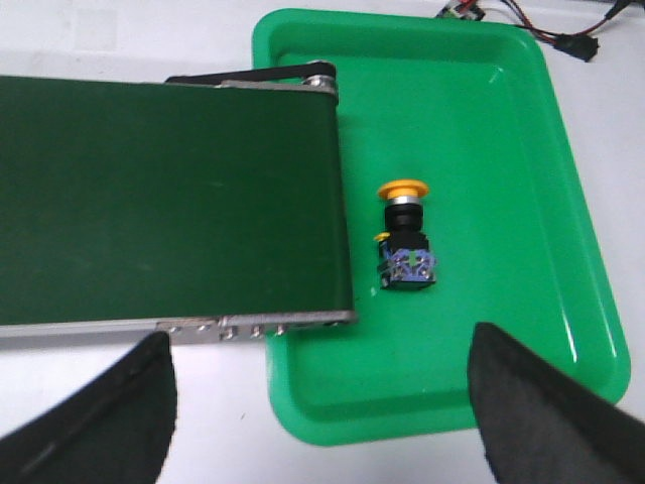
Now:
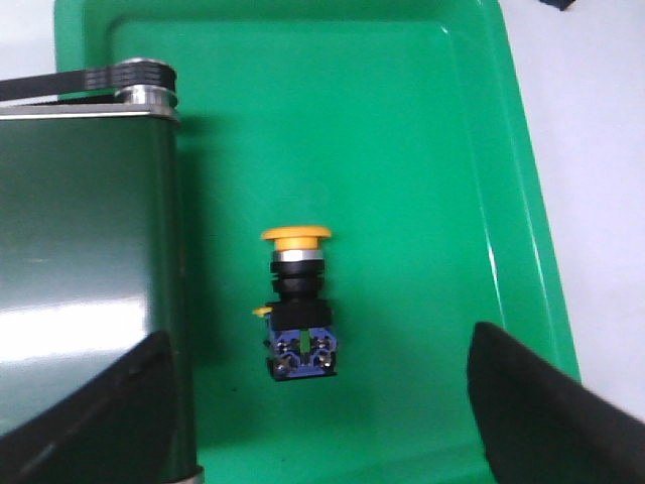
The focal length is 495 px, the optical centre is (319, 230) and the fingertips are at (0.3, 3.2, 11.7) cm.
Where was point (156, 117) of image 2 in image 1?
[327, 93]
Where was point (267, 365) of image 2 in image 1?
[383, 280]
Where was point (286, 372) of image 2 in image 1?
[400, 278]
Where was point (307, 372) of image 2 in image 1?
[415, 279]
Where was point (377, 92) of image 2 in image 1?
[455, 107]
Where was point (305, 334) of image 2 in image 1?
[413, 253]
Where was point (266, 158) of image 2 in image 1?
[382, 144]
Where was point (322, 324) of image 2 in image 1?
[424, 247]
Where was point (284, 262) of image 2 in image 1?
[396, 205]
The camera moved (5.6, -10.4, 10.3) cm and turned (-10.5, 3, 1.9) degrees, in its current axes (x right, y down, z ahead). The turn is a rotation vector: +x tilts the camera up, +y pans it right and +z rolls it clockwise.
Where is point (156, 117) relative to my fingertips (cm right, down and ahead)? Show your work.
In image 1: (327, 93)
Lens distortion: small
Corrected for the turn = (327, 93) rotated by (10.5, -3, -1.9) degrees = (294, -11)
Shift in x = 294 - 156 = 138 px
Pixels from centre = 294 - 319 = -25 px
Depth = (focal length * move right - pixels from centre * move ahead) / shift = (495 * 5.6 - (-25) * 10.3) / 138 = (2772 - (-257.5)) / 138 = 3029.5 / 138 = 22.0 cm
Right of the camera = (x - centre x) * depth / focal length = (156 - 319) * 22.0 / 495 = -7.2 cm
Down from the camera = (y - centre y) * depth / focal length = (117 - 230) * 22.0 / 495 = -5.0 cm
Offset = (right, down, depth) - fingertips = (-7.2, -5.0, 22.0) - (0.3, 3.2, 11.7) = (-7.5, -8.2, 10.3) cm
Would closing now pinch that exact spot? no
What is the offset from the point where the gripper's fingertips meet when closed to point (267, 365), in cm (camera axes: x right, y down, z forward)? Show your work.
In image 1: (383, 280)
Lens distortion: small
Corrected for the turn = (383, 280) rotated by (10.5, -3, -1.9) degrees = (357, 187)
Shift in y = 187 - 365 = -178 px
Pixels from centre = 187 - 230 = -43 px
Depth = (focal length * move down - pixels from centre * move ahead) / shift = (495 * (-10.4) - (-43) * 10.3) / (-178) = (-5148 - (-442.9)) / (-178) = -4705.1 / (-178) = 26.4 cm
Right of the camera = (x - centre x) * depth / focal length = (267 - 319) * 26.4 / 495 = -2.8 cm
Down from the camera = (y - centre y) * depth / focal length = (365 - 230) * 26.4 / 495 = 7.2 cm
Offset = (right, down, depth) - fingertips = (-2.8, 7.2, 26.4) - (0.3, 3.2, 11.7) = (-3.1, 4.0, 14.7) cm
Would closing now pinch that exact spot? no
